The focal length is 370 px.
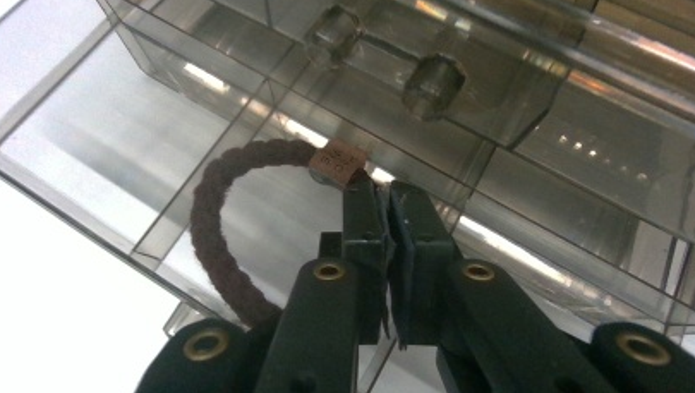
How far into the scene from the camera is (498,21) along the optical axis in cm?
6.8

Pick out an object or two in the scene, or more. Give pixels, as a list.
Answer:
- dark braided hair tie (213, 237)
- clear drawer box (515, 100)

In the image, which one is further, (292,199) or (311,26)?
(292,199)

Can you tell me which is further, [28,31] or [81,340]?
[28,31]

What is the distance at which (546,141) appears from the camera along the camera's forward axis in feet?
0.281

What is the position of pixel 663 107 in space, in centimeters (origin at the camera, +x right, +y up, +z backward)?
(5.6, 1.6, -6.6)

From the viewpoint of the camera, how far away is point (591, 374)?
0.049 meters

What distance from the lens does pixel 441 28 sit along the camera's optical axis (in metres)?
0.075

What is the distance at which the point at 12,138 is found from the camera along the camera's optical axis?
0.539ft

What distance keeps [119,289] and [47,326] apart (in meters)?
0.027

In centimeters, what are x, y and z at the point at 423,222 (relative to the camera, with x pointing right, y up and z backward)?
(1.7, -0.6, -8.6)

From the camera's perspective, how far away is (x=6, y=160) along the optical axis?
0.527ft

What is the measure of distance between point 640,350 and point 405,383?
0.323 feet

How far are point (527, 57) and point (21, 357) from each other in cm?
18.7

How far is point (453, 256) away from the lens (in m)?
0.078

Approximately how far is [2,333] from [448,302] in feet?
0.540

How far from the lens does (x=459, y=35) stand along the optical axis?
0.074 m

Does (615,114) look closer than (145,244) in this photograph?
Yes
